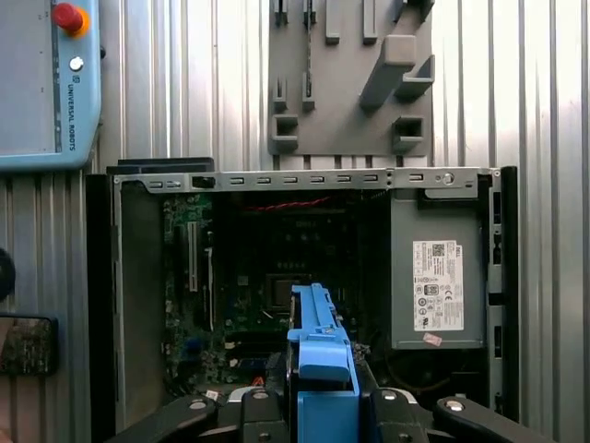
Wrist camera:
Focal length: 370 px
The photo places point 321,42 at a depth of 18 inches.
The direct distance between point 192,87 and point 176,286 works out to 10 inches.
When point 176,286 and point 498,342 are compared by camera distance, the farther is point 176,286.
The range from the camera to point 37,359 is 18 inches.
